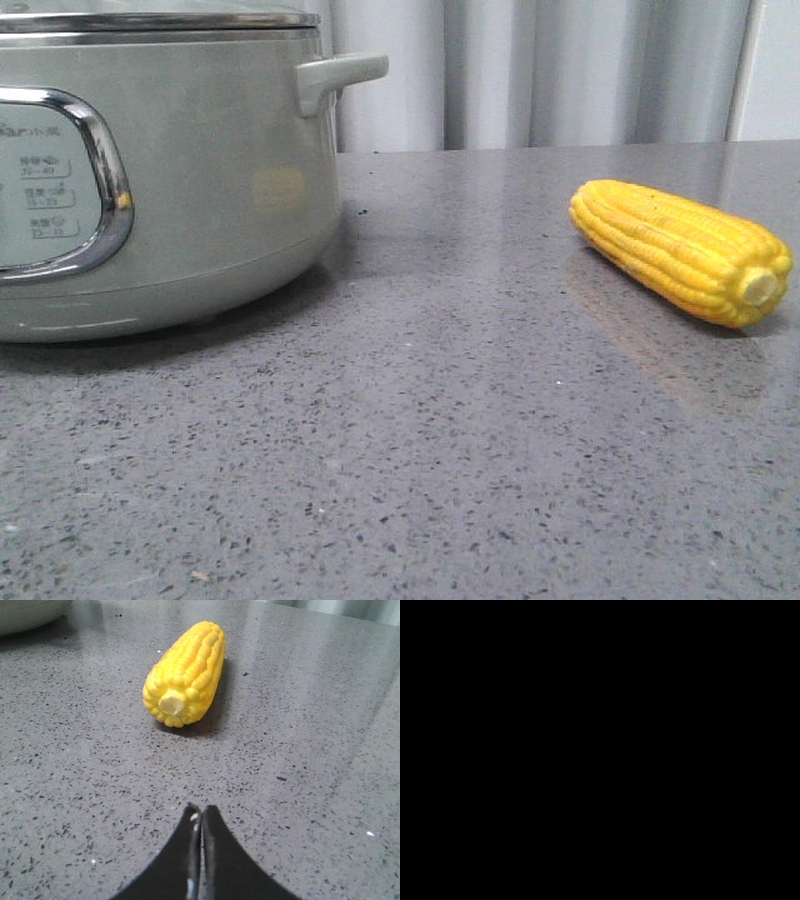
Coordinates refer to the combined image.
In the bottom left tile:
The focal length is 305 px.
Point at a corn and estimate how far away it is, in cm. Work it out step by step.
Position in the image: (186, 671)
Edge pixels: (161, 656), (216, 690)
Span in pixels = √((216 − 161)² + (690 − 656)²) = 65 px
Physical span ≈ 4.8 cm
Depth = focal length × physical span ÷ span in pixels = 305 × 4.8 ÷ 65 = 22.5 cm
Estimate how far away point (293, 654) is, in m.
0.39
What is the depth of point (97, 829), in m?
0.15
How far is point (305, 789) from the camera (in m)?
0.19
